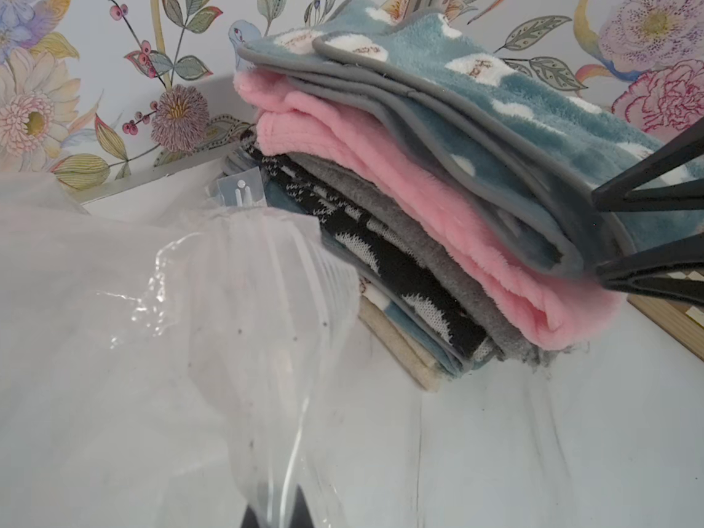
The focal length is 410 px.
Along the optical axis, the spot at pixel 536,505 is offset behind the spot at pixel 347,496 by 48 millimeters.
In the real scene, the spot at pixel 44,486 and the spot at pixel 174,464 are separated by 83 millimeters, point to point.
The range from the camera to the spot at pixel 44,486 is 236 millimeters.
The spot at pixel 583,369 appears at a camera distance of 476 millimeters.
